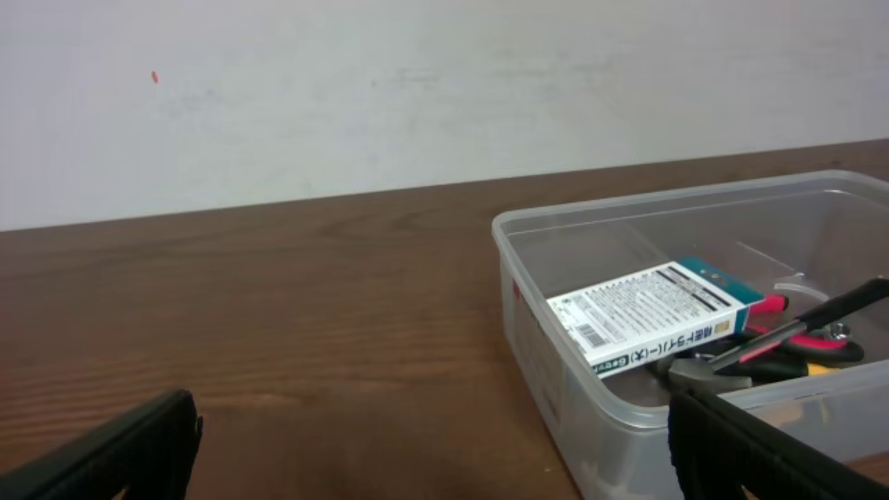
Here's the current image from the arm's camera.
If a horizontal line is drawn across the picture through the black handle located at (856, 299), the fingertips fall below it.
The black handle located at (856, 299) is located 350 mm from the end effector's fingertips.
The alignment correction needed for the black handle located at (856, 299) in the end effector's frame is 280 mm to the right and 92 mm down.
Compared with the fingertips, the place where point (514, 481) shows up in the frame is lower.
